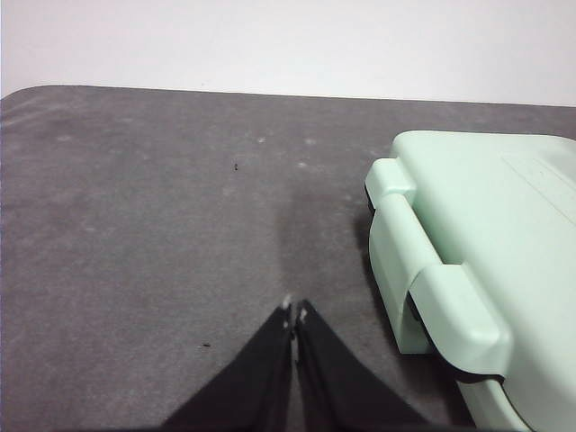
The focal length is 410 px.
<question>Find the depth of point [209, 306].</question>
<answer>The estimated depth of point [209, 306] from the camera is 27.7 cm.</answer>
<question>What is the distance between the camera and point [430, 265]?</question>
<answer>From where the picture was taken, point [430, 265] is about 21.1 cm away.</answer>
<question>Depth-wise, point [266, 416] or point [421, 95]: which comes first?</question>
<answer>In this photo, of point [266, 416] and point [421, 95], the one closer to the camera is point [266, 416].</answer>
